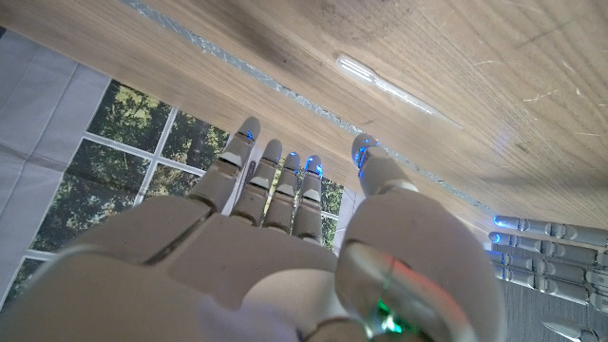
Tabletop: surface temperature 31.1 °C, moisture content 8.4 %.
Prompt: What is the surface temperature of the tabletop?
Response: The tabletop's surface temperature is 31.1 °C.

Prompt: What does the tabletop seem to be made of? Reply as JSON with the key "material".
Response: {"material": "wood"}

Prompt: What's the z-distance of the surface at [61, 58] from the camera?
Response: Roughly 14.9 inches.

Prompt: Compute the depth of the surface at [56, 54] in camera coordinates.
Response: Roughly 14.8 inches.

Prompt: Quick one: depth of the surface at [547, 107]?
Response: Roughly 7.0 inches.

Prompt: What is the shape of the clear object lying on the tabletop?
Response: Long and thin

Prompt: How far does the camera sit from the pipette near [386, 83]?
Response: Roughly 8.1 inches.

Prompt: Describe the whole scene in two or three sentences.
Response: A pale robot hand with blue lights on its fingers reaches over a wooden table, where a clear, slender object lies. Part of a second robot hand shows at the right. On the left is a pale sheet with what looks like window panes showing green foliage.

